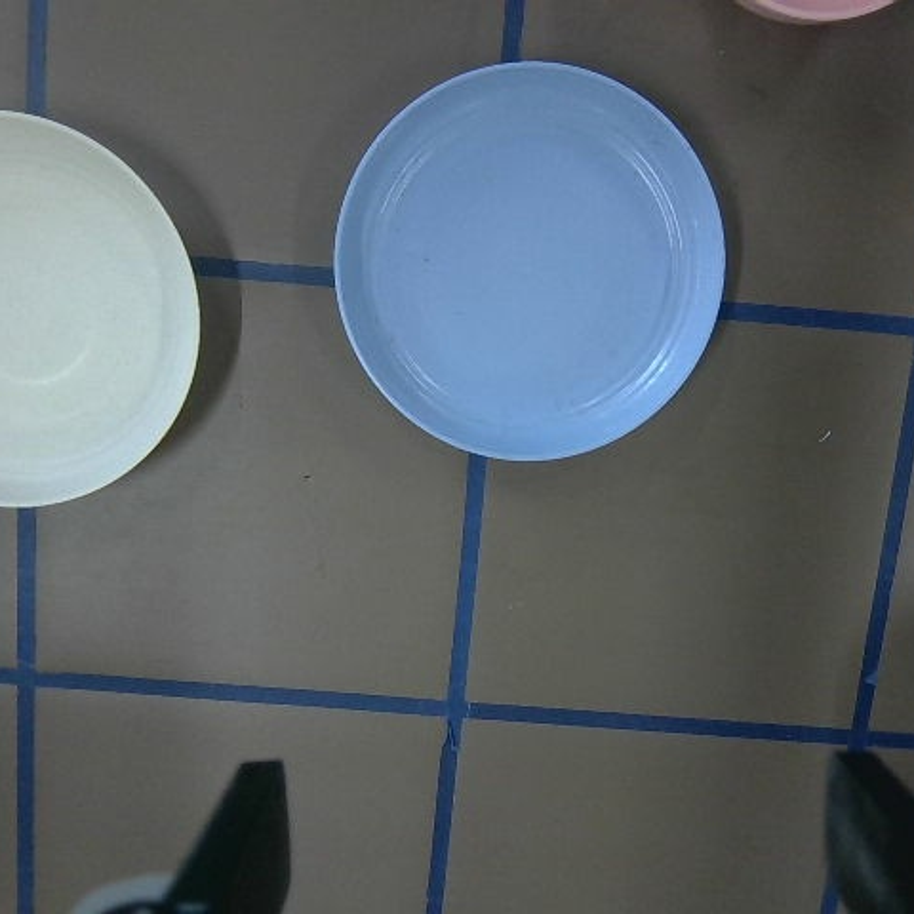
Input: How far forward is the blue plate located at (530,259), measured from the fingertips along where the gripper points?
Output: Along the tool axis, the blue plate located at (530,259) sits beyond the tool tip by 0.331 m.
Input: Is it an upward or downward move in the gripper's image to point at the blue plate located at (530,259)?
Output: From the wrist cam's viewpoint, getting the tool on the blue plate located at (530,259) means going up.
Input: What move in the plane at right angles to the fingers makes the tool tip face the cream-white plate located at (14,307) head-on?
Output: Pointing the fingers straight at the cream-white plate located at (14,307) calls for a shift of 0.265 m left and 0.102 m up.
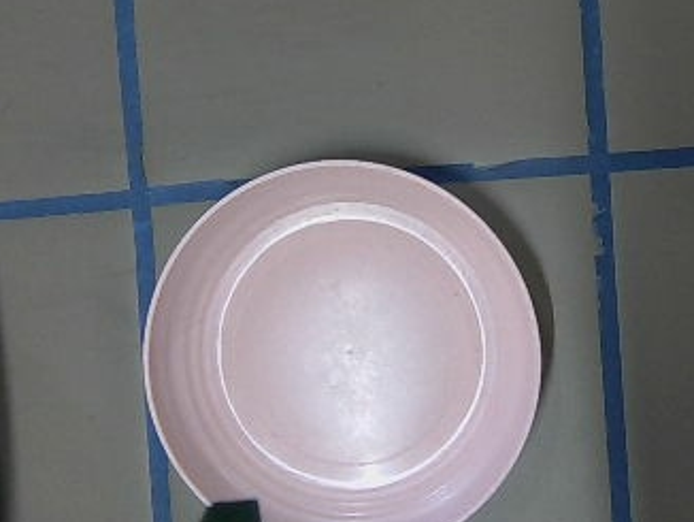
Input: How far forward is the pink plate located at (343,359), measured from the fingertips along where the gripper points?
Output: Along the tool axis, the pink plate sits beyond the tool tip by 0.349 m.
